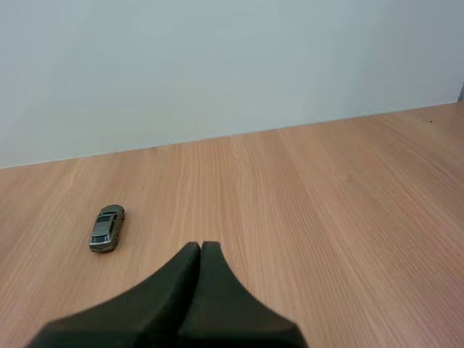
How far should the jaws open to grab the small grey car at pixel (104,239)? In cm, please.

2.7 cm, roughly.

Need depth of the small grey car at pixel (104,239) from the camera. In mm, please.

The small grey car at pixel (104,239) sits about 289 mm away.

